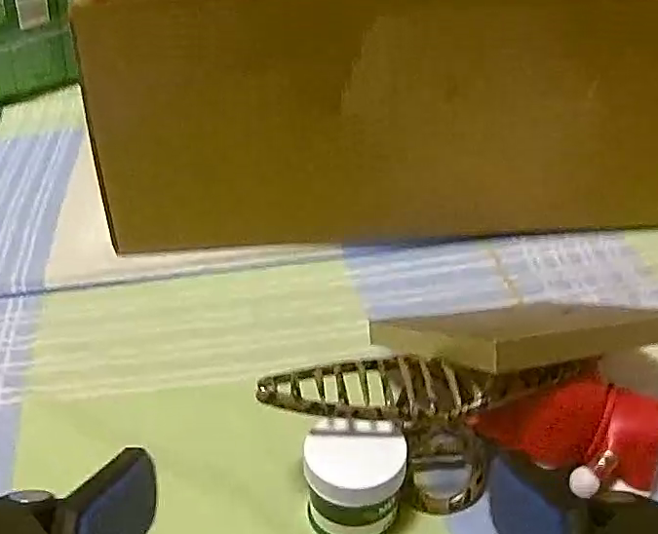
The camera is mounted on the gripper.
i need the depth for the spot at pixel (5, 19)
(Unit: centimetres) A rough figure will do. ~46 cm
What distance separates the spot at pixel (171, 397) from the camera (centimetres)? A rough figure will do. ~28 cm
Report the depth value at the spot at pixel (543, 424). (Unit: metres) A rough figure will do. ~0.22 m
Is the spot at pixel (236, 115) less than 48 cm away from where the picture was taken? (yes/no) yes
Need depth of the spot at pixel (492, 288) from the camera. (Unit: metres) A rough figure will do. ~0.33 m
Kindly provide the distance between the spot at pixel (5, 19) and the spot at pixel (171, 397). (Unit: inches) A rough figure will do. ~13 in
